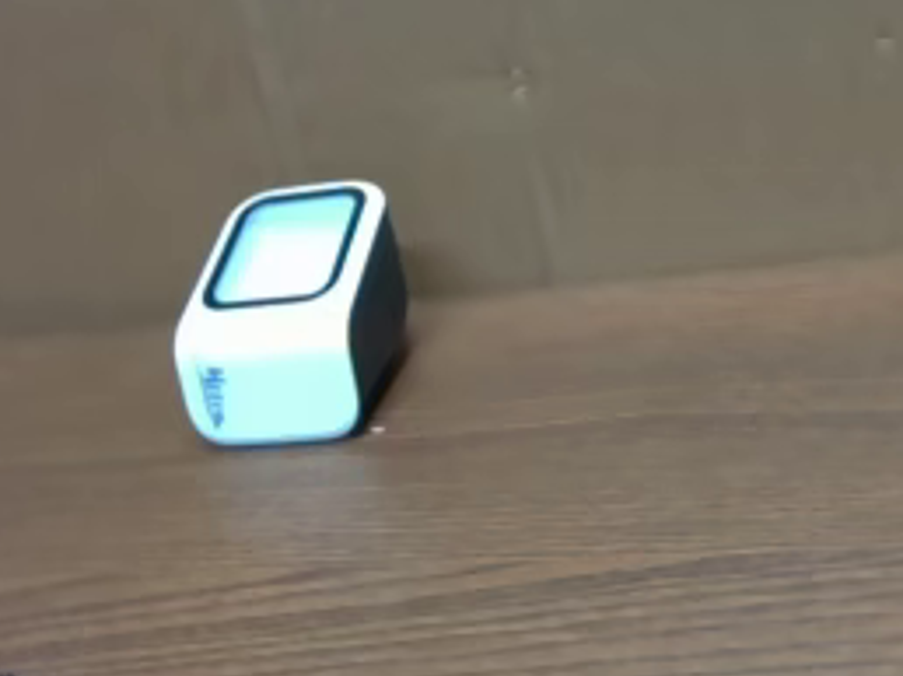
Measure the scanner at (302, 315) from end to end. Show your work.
True size: about 11.0 cm
Endpoints: (183, 315), (407, 315)
Size in the image = 407 - 183 = 224 px
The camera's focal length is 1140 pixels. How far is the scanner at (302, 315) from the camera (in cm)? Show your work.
Depth = focal length * true size / size in the image = 1140 * 11.0 / 224 = 56.0 cm
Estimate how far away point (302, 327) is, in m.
0.521
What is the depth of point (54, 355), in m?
0.708
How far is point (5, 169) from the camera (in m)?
0.707
